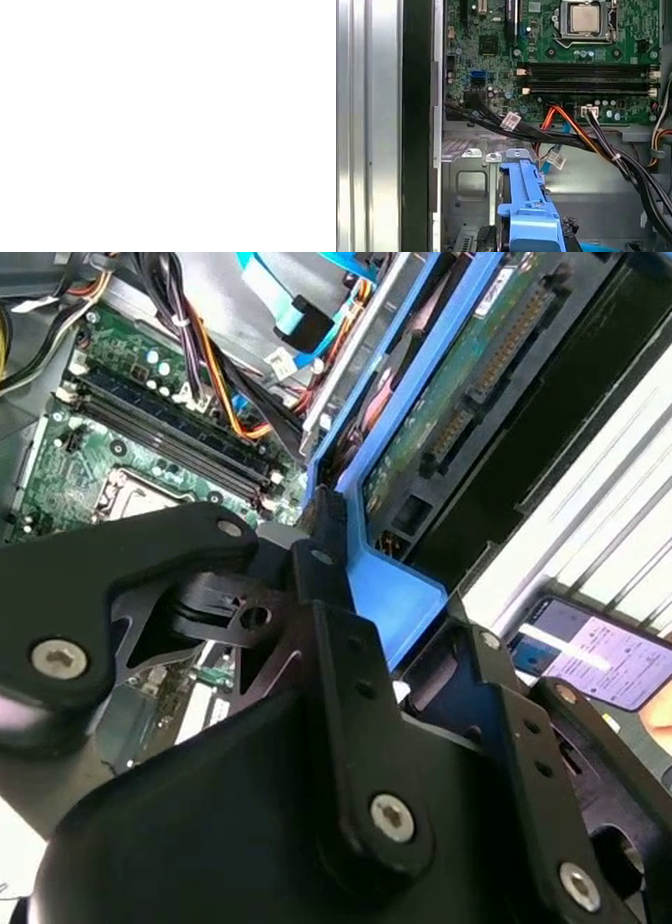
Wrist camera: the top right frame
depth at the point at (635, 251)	41.8 centimeters
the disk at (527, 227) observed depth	12.6 centimeters
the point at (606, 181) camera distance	42.5 centimeters
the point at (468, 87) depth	39.7 centimeters
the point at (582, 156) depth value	42.3 centimeters
